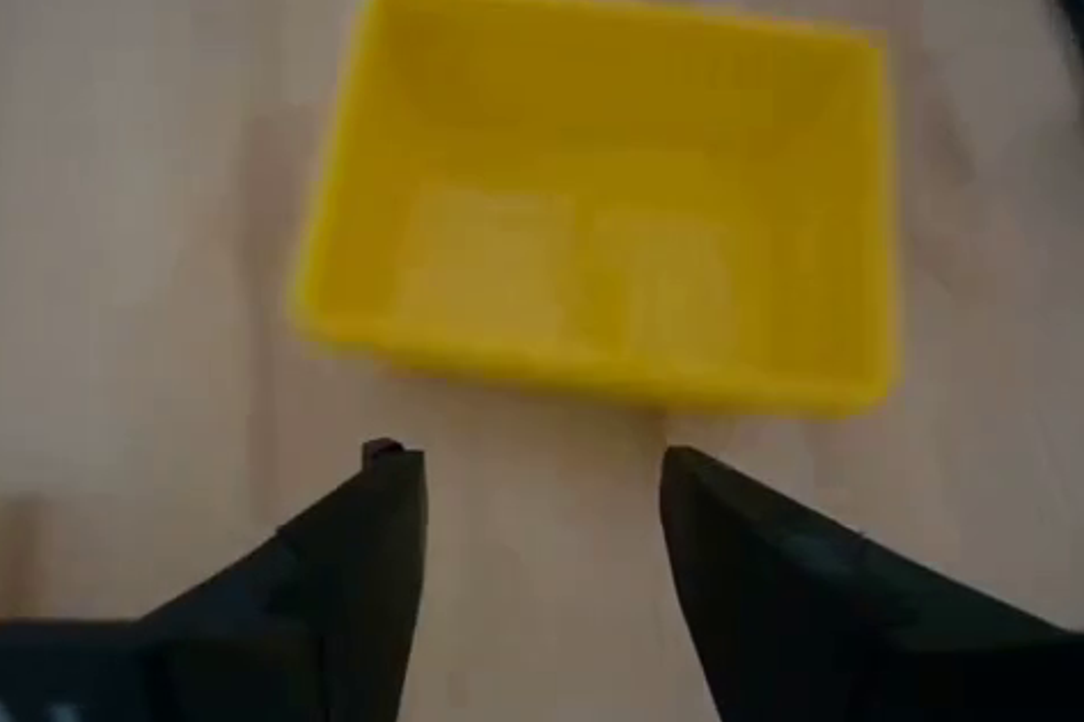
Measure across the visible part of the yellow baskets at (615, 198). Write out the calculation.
True size: about 16.3 cm
Endpoints: (326, 157), (893, 238)
Size in the image = sqrt((893 - 326)^2 + (238 - 157)^2) = 573 px
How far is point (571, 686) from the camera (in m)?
0.232
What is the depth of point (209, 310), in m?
0.266
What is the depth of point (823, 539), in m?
0.075
